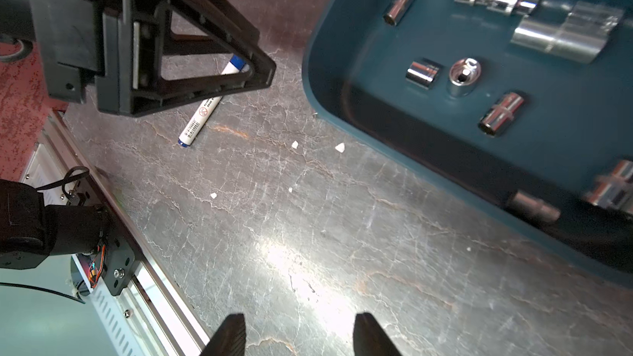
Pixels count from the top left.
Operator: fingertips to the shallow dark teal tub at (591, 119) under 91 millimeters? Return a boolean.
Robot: false
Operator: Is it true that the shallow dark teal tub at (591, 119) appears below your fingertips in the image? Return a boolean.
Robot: false
